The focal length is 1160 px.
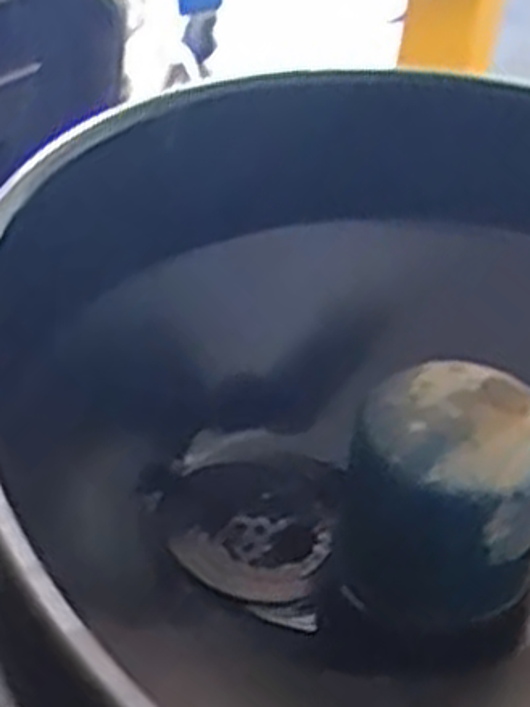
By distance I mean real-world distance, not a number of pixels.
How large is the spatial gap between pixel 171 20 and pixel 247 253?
101.6 cm

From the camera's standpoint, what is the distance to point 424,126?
58.8 centimetres

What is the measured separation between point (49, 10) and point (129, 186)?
0.411m

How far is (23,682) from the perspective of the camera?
0.309 meters

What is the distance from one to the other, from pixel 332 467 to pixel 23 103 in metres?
0.696

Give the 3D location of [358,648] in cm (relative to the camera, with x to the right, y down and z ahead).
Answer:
(3.6, 11.4, 43.8)

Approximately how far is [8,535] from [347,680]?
0.183 meters

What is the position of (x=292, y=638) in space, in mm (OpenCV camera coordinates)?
(10, 110, 438)

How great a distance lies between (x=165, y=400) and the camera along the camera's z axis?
0.510m

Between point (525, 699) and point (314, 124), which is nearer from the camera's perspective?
point (525, 699)

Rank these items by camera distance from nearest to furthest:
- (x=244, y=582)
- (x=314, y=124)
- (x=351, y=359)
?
(x=244, y=582), (x=351, y=359), (x=314, y=124)

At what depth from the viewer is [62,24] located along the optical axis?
1.116m

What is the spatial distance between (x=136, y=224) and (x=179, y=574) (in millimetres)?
360

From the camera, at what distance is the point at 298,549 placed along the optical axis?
476 millimetres

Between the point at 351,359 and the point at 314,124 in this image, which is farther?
the point at 314,124

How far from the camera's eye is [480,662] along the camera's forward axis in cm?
43.1

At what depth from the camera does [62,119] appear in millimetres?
1143

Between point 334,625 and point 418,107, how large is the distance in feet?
0.890

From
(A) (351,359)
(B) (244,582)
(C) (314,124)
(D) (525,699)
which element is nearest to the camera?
(D) (525,699)

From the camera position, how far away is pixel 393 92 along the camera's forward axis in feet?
1.967

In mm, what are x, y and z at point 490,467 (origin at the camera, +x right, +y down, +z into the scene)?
(80, 41, 408)

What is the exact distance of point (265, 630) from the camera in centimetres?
43.9
